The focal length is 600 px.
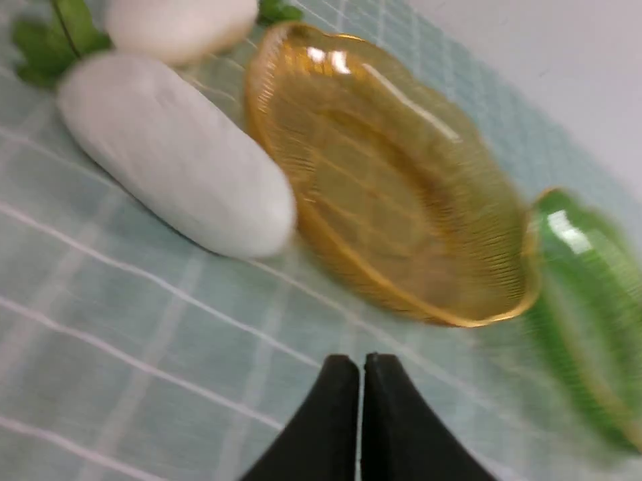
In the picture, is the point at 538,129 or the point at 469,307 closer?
the point at 469,307

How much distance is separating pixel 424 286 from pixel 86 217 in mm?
206

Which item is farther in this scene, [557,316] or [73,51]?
[557,316]

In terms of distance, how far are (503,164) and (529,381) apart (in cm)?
26.1

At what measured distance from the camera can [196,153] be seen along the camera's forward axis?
0.840 ft

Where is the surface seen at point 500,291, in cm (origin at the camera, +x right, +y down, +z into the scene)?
(11.9, 3.4, 39.4)

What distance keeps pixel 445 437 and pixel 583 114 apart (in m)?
0.852

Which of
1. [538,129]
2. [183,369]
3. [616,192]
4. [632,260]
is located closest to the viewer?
[183,369]

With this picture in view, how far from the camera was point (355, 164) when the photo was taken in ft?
1.361

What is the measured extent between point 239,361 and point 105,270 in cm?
6.6

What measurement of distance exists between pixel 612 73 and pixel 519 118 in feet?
0.590

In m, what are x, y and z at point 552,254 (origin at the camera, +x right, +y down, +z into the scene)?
(0.208, 0.013, 0.532)

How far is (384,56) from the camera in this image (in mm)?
456

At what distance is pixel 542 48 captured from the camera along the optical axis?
2.540 ft

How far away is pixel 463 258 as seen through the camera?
1.406 feet

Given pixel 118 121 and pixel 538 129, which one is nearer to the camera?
pixel 118 121

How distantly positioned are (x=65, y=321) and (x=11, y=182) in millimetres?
64

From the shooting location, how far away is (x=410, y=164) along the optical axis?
465mm

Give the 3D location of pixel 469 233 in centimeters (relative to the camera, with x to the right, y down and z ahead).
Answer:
(11.1, -0.5, 44.8)

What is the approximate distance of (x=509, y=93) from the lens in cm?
74.9

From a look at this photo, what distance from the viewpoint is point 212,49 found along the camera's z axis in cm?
37.8

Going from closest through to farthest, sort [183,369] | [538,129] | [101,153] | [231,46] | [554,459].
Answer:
[183,369], [101,153], [554,459], [231,46], [538,129]

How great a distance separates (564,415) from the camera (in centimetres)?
40.6
